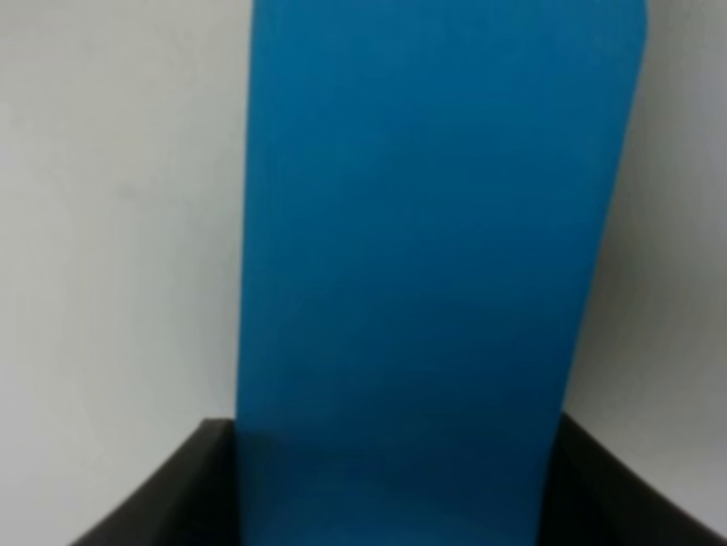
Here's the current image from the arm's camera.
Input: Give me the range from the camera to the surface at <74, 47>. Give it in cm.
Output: That's 12.0 cm.
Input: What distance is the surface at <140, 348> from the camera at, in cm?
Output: That's 14.0 cm.
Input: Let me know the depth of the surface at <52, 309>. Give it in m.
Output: Somewhere near 0.139 m.
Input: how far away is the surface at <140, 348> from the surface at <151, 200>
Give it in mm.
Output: The distance is about 31 mm.
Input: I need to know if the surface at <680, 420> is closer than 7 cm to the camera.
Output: nope
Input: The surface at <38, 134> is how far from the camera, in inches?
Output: Roughly 5.0 in from the viewpoint.
